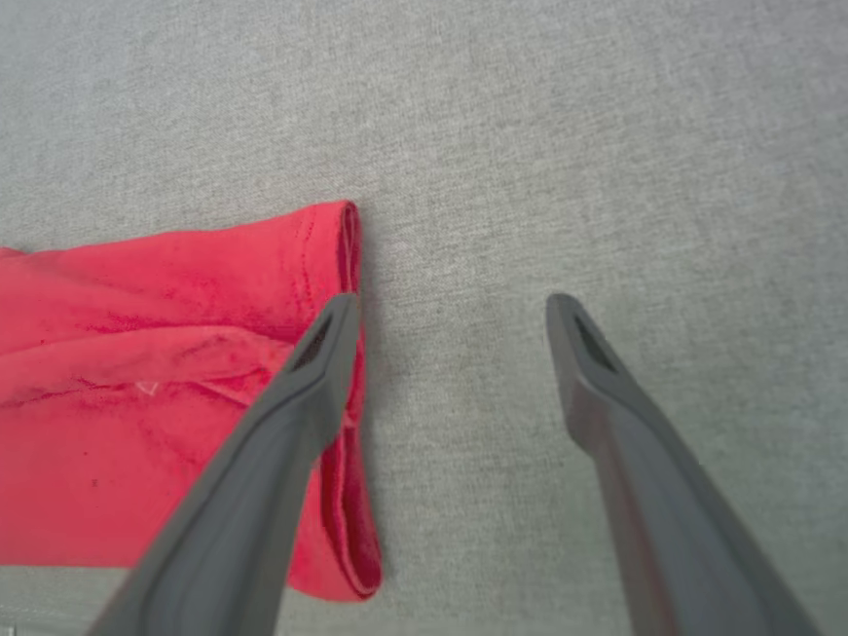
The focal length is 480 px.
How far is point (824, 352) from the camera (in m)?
0.12
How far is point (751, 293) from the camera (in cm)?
13.3
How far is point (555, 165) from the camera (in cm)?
15.4
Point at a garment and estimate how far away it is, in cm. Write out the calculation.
Location: (49, 376)
Edge pixels: (73, 248), (116, 565)
Size in pixels = sqrt((116 - 73)^2 + (565 - 248)^2) = 320 px
Actual size: about 12.5 cm
Depth = focal length * actual size / size in pixels = 480 * 12.5 / 320 = 18.8 cm
